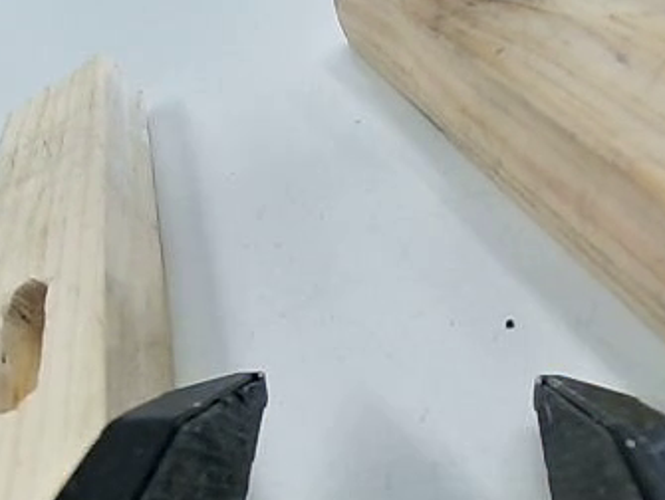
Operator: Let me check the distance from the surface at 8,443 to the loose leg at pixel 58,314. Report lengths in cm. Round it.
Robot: 3
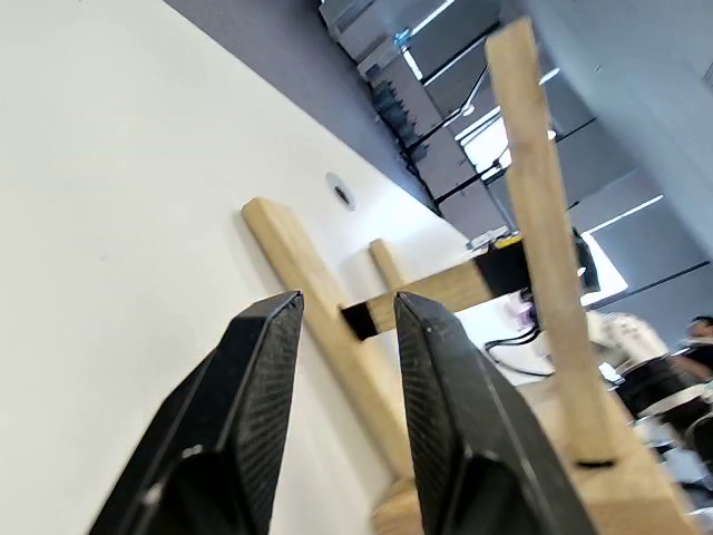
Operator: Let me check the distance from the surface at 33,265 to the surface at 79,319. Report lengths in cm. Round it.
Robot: 3
